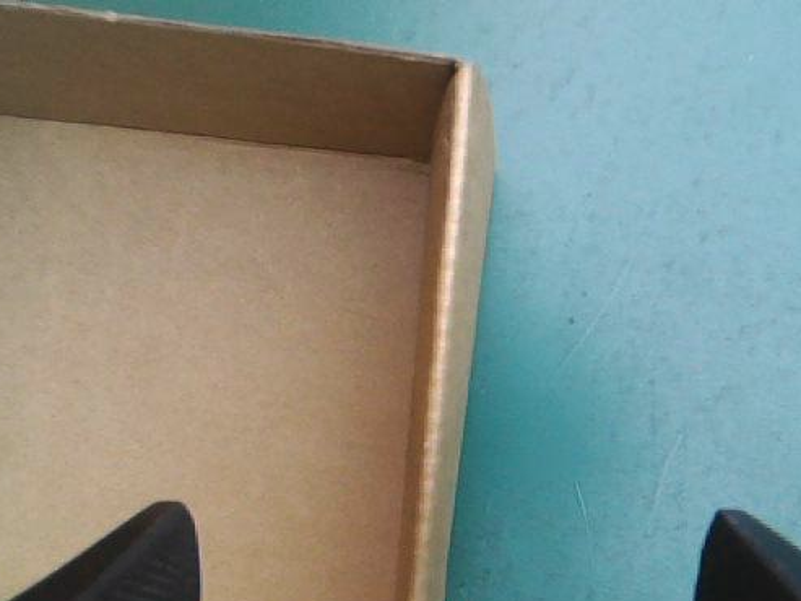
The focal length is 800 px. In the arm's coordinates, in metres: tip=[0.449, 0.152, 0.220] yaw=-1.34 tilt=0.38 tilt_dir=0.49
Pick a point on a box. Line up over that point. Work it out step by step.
Box: pixel (205, 239)
Spot straight below the gripper: (482, 454)
Error right in the image ≈ -0.089 m
Error up in the image ≈ 0.065 m
Image right, in the arm's axes = (cos(yaw), sin(yaw)) = (cos(-1.34), sin(-1.34)) = (0.229, -0.973)
Image up, in the arm's axes = (-sin(yaw), cos(yaw)) = (0.973, 0.229)
Move = error right * image right + error up * image up = -0.089 * (0.229, -0.973) + 0.065 * (0.973, 0.229) = (0.043, 0.101) m
Goal = tip + move = (0.449, 0.152) + (0.043, 0.101) = (0.492, 0.253) m
Distance to move = sqrt(0.043^2 + 0.101^2) = 0.110 m
Lined up before moving (within 0.02 m)? 0.110 >= 0.02, so no
